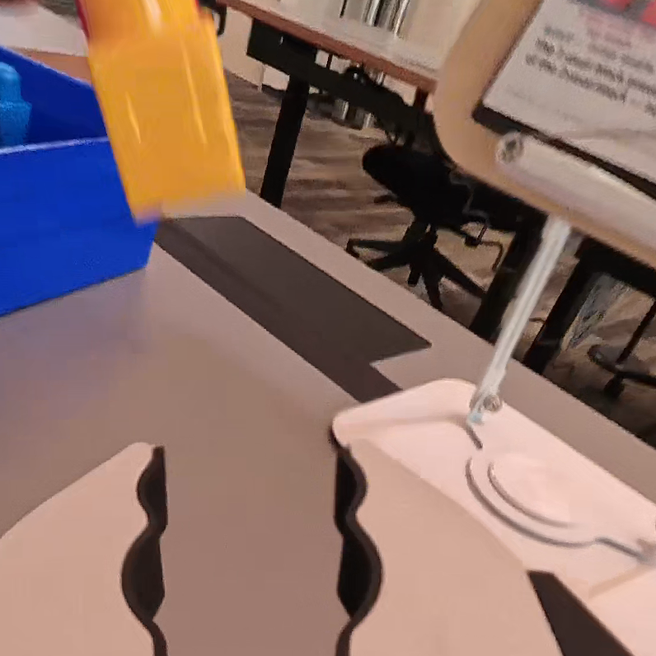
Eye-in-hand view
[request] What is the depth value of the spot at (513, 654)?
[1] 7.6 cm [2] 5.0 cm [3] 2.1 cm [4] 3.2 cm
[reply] 1
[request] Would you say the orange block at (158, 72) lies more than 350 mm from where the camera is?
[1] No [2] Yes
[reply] 1
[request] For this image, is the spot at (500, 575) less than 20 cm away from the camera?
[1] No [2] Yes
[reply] 2
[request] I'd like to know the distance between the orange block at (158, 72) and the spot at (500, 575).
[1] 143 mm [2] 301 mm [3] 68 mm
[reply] 1
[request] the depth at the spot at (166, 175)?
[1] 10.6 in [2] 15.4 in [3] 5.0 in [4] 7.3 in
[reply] 4
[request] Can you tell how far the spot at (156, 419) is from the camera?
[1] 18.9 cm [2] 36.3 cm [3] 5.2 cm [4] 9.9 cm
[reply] 2
